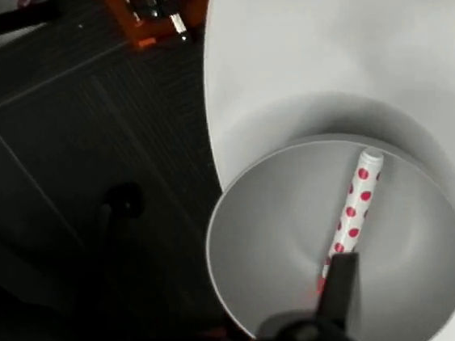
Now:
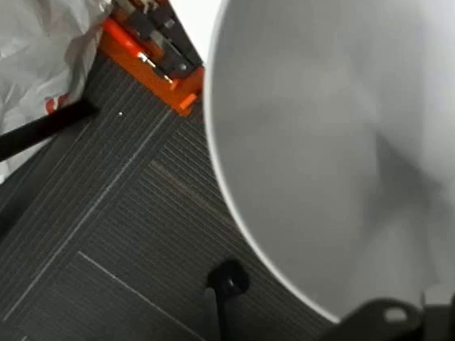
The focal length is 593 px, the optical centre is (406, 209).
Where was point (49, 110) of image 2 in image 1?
[19, 5]
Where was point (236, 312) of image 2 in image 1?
[122, 231]
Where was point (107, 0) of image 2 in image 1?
out of view
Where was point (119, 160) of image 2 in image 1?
[63, 64]
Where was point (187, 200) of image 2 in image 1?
[113, 121]
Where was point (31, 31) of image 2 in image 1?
out of view
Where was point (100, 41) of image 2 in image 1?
out of view
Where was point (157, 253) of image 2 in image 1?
[67, 154]
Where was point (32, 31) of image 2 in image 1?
out of view
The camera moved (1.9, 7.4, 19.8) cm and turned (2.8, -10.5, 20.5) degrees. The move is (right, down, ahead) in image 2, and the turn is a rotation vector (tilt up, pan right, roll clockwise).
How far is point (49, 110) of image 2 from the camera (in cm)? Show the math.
In image 1: (19, 5)
Lens distortion: small
With the camera's turn undone = (19, 5) rotated by (-2.8, 10.5, -20.5) degrees = (124, 168)
Disparity in x = 124 - 49 = 75 px
Pixels from centre = 124 - 406 = -282 px
Depth = (focal length * move right - pixels from centre * move ahead) / disparity = (593 * 1.9 - (-282) * 19.8) / 75 = (1126.7 - (-5583.6)) / 75 = 6710.3 / 75 = 89.5 cm
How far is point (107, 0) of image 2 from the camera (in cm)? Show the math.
In image 1: out of view, so can't triangulate
Estimated depth ~ 89.6 cm
